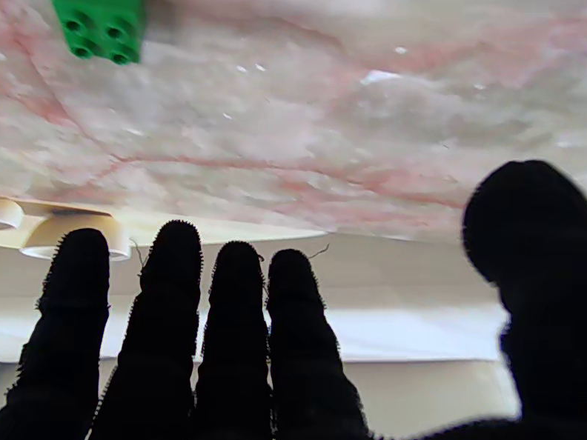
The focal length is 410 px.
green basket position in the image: green basket not visible
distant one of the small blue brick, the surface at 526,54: not in the image
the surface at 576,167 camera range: 12 inches
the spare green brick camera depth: 6 inches
